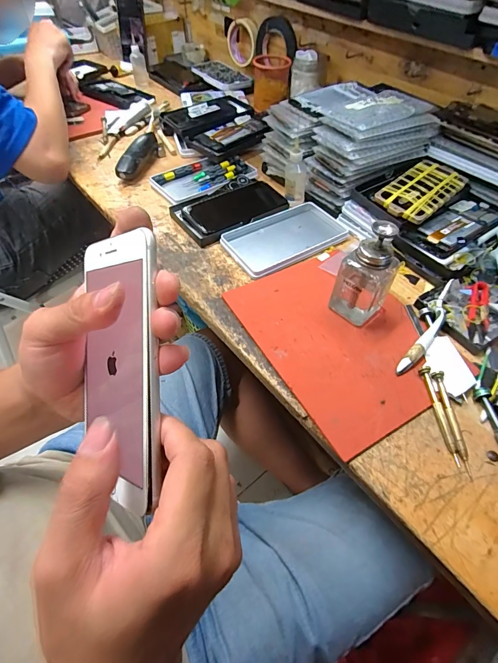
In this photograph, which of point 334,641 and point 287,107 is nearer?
point 334,641

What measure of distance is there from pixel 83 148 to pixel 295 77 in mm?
466

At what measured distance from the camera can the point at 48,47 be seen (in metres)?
0.67

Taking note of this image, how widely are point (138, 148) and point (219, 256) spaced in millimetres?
304

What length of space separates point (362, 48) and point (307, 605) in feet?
2.89

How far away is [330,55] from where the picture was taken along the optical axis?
714mm

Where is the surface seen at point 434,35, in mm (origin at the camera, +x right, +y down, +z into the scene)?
(274, -436, 512)

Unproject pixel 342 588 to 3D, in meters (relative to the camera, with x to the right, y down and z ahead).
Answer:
(0.097, 0.269, 0.363)

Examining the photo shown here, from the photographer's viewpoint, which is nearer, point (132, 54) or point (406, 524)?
point (406, 524)

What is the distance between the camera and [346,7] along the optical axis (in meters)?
0.60

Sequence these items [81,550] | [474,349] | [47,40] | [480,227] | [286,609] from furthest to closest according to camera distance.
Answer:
[47,40] > [480,227] > [474,349] > [286,609] > [81,550]

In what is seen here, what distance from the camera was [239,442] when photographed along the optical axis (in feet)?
2.31

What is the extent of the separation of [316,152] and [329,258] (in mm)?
182

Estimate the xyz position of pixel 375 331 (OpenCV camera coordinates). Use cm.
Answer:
(15.6, 0.0, 42.8)

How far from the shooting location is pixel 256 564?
378 millimetres

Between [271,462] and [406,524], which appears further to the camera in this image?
[271,462]

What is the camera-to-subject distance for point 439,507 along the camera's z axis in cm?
31.1

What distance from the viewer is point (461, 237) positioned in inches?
19.02

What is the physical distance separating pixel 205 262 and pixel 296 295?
14.5 centimetres

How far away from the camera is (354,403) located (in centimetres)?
37.0

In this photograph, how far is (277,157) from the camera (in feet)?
2.00

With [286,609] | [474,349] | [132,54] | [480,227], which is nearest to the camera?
[286,609]

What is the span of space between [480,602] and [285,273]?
389 millimetres
